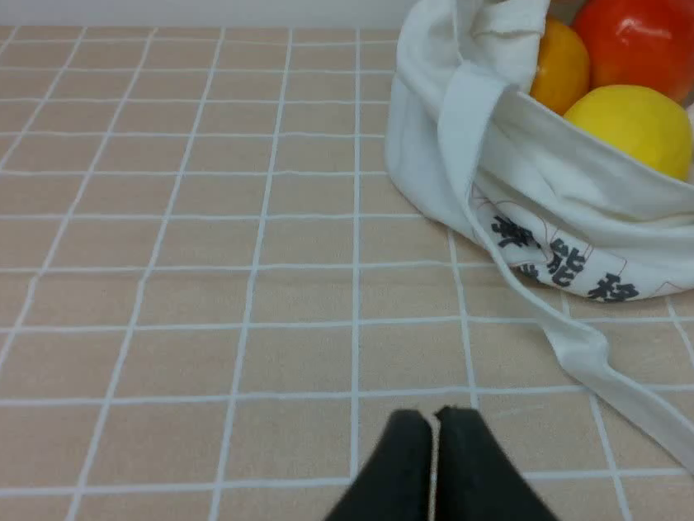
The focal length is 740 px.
### Compare the depth of point column 230, row 312 and point column 674, row 423. Which is farther? Reply in plain English.
That's point column 230, row 312.

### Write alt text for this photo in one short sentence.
A white cloth bag holding red, orange and yellow produce sits on a tiled surface in front of a dark gripper.

### Kindly provide the distance between the lemon near column 631, row 125 and point column 11, row 275. Reply in plain English.
Roughly 28.1 cm.

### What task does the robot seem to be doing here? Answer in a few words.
Handling a bag of produce

### How far back from the lens is the bag near column 615, row 212? Reply in plain English.
It's roughly 29.0 cm from the lens.

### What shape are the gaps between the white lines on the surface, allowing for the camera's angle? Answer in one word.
Square

